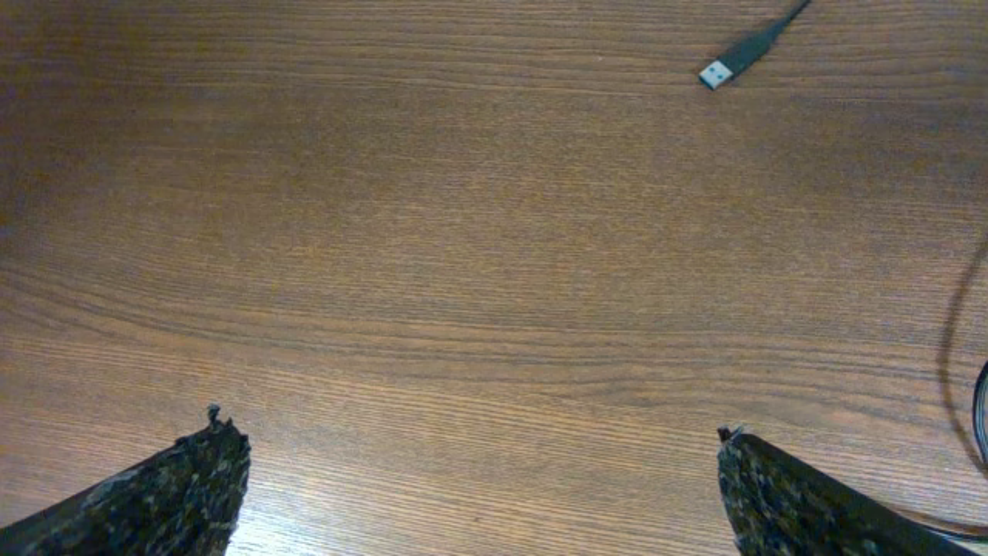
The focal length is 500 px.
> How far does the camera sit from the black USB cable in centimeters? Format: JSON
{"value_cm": 26.9}
